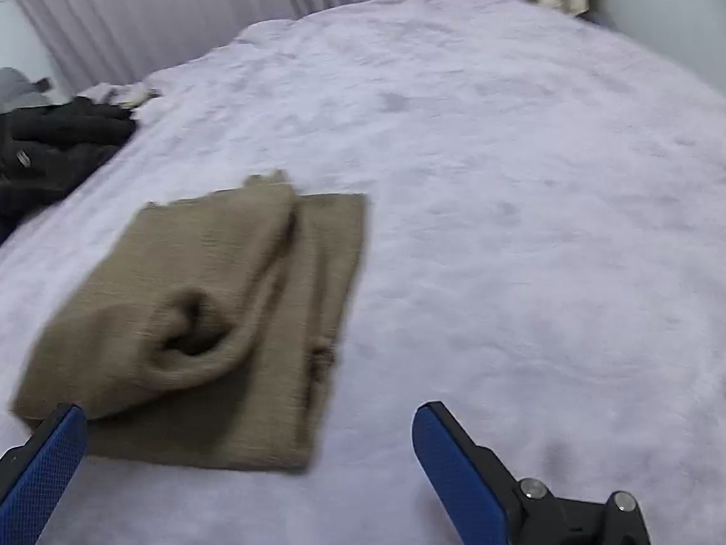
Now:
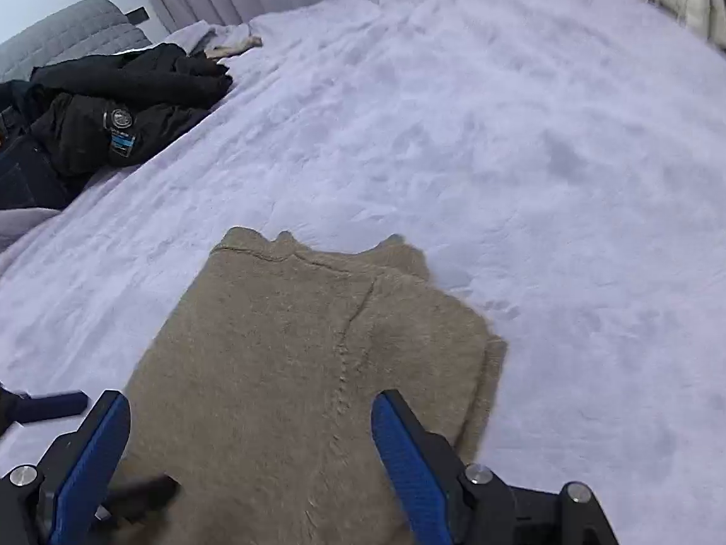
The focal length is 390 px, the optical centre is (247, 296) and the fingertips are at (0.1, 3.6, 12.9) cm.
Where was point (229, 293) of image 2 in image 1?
[148, 232]
